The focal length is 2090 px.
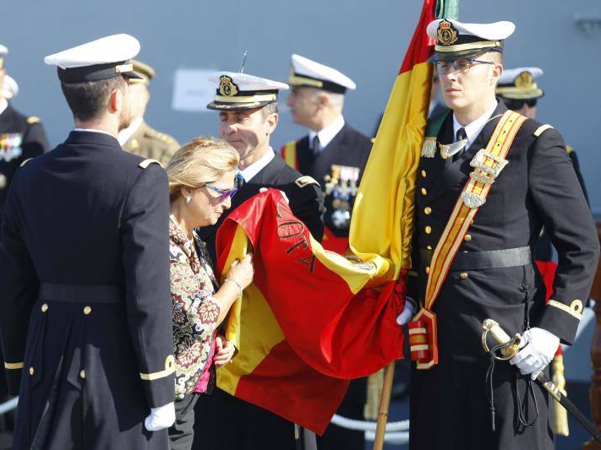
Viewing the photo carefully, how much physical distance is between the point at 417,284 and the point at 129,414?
6.21 feet

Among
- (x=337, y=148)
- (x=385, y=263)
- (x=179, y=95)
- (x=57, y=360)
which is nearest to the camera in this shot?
(x=57, y=360)

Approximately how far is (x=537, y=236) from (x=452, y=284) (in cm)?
36

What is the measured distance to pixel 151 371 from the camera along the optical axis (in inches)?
256

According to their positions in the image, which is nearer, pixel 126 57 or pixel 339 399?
pixel 126 57

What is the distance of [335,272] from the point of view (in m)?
8.12

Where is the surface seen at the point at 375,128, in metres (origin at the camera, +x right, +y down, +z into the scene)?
(0.52, -0.67, 14.51)

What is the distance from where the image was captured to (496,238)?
7.47 meters

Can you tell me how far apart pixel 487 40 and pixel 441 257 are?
81 centimetres

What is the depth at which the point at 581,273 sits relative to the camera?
737 centimetres

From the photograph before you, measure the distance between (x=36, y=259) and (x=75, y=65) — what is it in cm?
65

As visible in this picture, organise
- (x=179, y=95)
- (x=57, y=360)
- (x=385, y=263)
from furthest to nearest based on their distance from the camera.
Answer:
(x=179, y=95) > (x=385, y=263) > (x=57, y=360)

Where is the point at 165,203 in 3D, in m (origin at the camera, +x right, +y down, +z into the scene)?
(-0.43, -0.07, 6.61)

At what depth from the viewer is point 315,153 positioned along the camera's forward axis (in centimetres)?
1224

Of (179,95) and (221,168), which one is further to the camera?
(179,95)

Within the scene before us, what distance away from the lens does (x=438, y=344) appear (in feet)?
25.4

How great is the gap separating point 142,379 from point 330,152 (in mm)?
5728

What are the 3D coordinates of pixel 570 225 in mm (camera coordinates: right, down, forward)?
(951, 3, 7354)

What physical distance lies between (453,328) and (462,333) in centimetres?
6

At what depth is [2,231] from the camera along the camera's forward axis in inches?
279

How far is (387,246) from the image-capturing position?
26.8 feet

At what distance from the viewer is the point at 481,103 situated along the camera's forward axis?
25.2 feet
